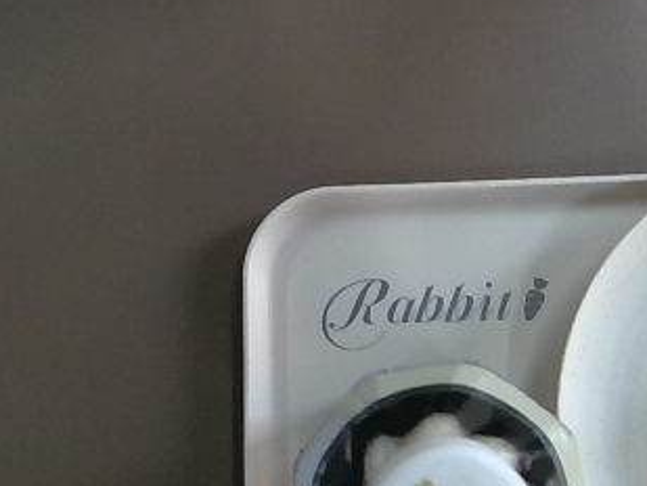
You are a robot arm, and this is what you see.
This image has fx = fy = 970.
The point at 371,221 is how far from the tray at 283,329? 2.2 inches
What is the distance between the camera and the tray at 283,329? 14.9 inches
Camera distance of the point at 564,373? 13.8 inches
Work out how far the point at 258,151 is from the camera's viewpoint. 15.5 inches
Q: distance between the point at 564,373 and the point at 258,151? 5.8 inches
